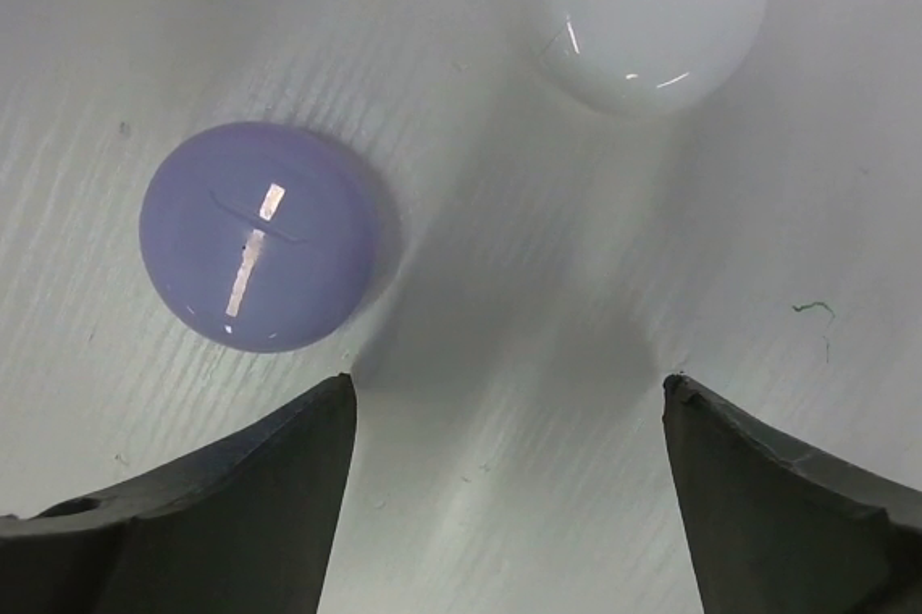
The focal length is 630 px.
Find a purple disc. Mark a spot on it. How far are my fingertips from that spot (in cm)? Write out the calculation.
Where the fingertips would meet: pixel (508, 388), depth ≈ 14.9 cm
Purple disc: pixel (260, 214), depth ≈ 12.7 cm
Forward = object depth − fingertip depth = 12.7 − 14.9 = -2.2 cm
Right of the fingertips ≈ -5.0 cm
Down from the fingertips ≈ -3.8 cm
Straight-line distance = √(forward² + right² + down²) = √((-2.2)² + (-5.0)² + (-3.8)²) = 6.7 cm
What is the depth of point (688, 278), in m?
0.152
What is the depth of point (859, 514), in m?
0.070
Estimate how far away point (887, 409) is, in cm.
16.2
